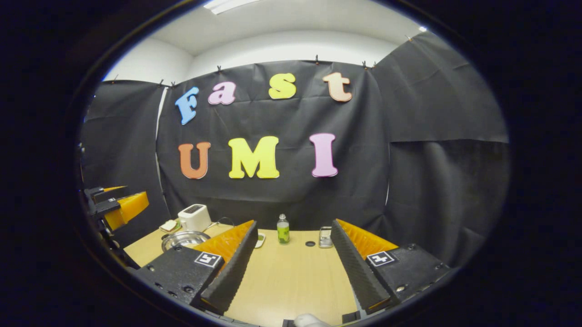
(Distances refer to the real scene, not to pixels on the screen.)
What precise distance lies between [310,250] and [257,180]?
1.943 feet

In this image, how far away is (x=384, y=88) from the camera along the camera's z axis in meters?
0.735

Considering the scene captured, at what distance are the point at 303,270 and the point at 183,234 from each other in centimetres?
59.2

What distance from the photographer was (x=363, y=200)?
88.8 centimetres

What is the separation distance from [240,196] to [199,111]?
2.673 feet

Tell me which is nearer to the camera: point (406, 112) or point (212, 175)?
point (406, 112)

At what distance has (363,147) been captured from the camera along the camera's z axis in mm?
866

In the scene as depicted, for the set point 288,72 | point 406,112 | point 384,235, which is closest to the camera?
point 406,112

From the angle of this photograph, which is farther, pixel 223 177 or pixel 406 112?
pixel 223 177

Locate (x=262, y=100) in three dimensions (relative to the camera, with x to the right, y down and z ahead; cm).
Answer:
(-20.9, -53.9, 91.5)

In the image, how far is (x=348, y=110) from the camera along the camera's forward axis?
2.773 feet

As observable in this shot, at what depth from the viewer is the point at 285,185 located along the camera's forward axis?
3.057 ft

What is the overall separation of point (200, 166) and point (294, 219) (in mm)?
804

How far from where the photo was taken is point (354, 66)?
815 millimetres

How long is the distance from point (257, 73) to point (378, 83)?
94.3 cm

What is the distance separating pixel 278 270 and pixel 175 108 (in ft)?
5.036

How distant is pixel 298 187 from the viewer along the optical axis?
92.5cm

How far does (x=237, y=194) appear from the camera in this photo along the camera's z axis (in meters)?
0.950

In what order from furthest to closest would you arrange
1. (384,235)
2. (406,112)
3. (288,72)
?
(288,72)
(384,235)
(406,112)

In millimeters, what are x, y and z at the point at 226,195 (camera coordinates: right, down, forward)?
(-468, 231, 950)

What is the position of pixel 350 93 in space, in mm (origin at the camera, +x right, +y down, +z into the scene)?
(414, -596, 850)

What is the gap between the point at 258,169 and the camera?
0.946m
